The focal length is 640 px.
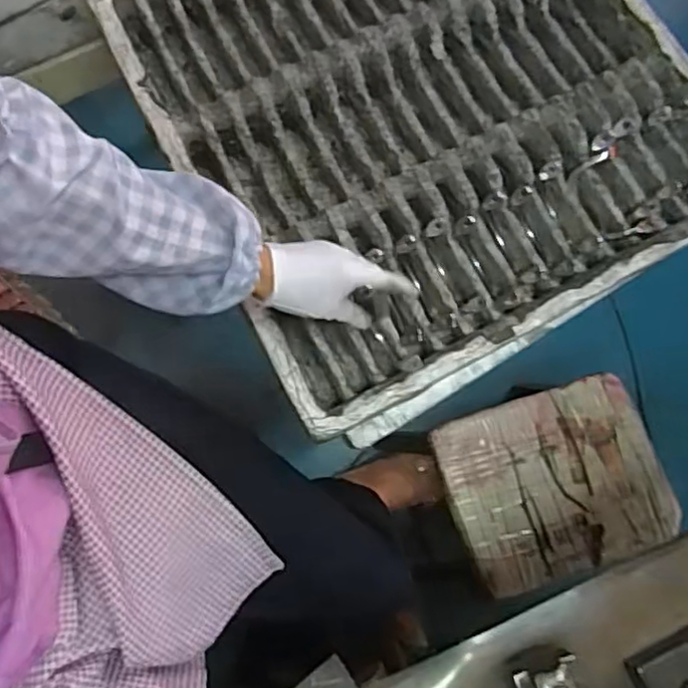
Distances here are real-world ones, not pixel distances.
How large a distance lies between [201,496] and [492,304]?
34.0cm

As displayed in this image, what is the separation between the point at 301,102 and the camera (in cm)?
66.5

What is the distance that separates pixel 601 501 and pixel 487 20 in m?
0.62

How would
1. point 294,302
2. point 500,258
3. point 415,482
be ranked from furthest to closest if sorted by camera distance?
point 415,482, point 500,258, point 294,302

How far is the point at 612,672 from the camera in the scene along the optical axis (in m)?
0.46

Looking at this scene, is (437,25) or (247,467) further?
(437,25)

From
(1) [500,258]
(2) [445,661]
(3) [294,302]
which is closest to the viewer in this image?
(2) [445,661]

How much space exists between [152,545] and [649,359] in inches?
46.79

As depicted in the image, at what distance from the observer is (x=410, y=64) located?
0.69m

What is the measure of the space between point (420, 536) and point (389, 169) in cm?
73.1

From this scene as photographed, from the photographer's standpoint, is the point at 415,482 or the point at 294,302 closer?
the point at 294,302

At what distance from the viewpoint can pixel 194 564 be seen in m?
0.55

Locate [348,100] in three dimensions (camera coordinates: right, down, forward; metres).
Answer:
(0.005, -0.283, 0.717)

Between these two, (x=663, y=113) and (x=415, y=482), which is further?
(x=415, y=482)

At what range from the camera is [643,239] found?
66.9cm

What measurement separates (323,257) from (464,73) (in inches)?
12.80

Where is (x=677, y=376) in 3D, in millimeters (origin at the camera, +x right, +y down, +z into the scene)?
(692, 60, 1410)

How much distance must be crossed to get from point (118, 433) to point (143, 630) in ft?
0.51

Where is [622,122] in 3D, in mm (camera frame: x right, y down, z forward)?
(296, -238, 686)

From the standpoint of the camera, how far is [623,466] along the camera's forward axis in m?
0.90

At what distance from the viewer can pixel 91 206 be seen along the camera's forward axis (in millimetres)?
426

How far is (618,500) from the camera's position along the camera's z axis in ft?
2.90

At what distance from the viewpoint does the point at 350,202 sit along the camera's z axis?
65.3 centimetres
